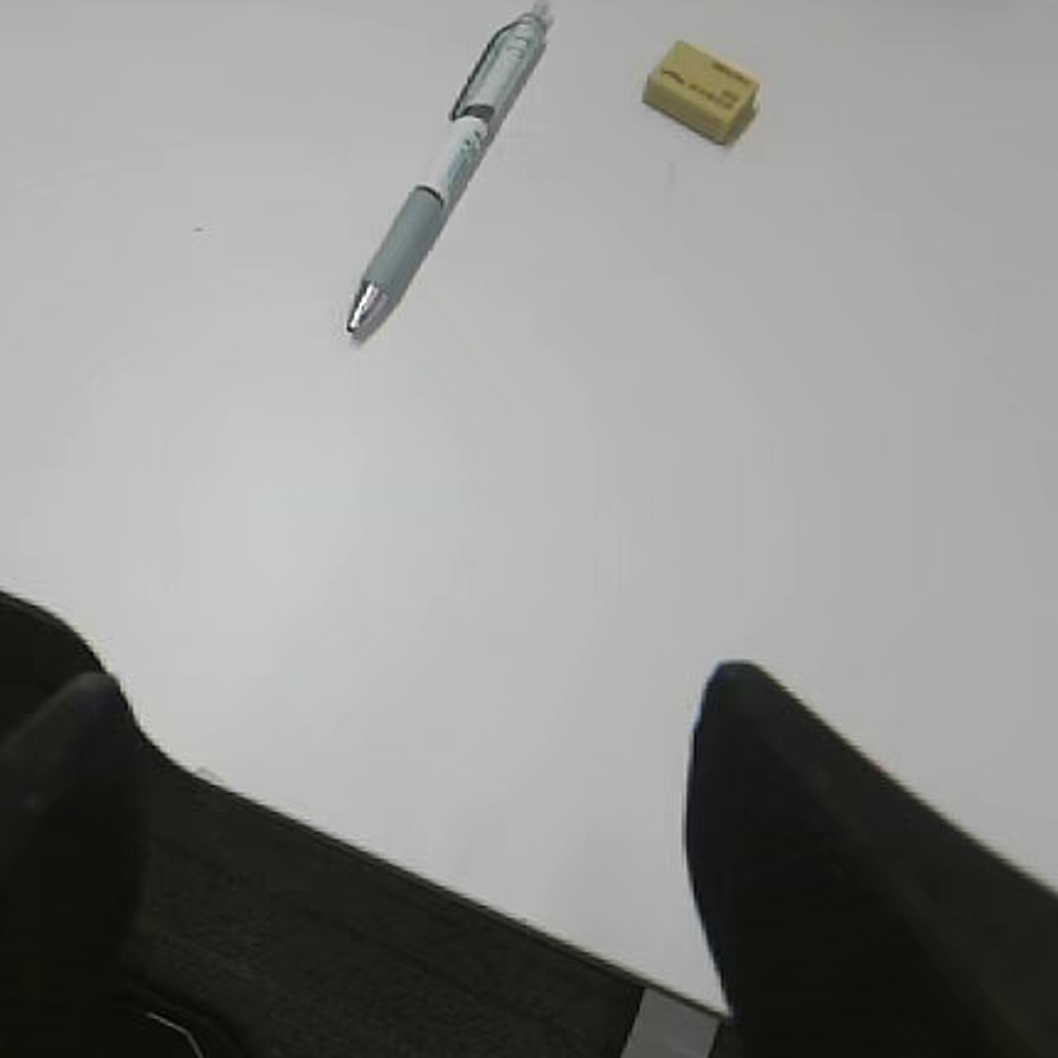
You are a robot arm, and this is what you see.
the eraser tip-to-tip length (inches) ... 1.4
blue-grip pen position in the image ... x=446, y=185
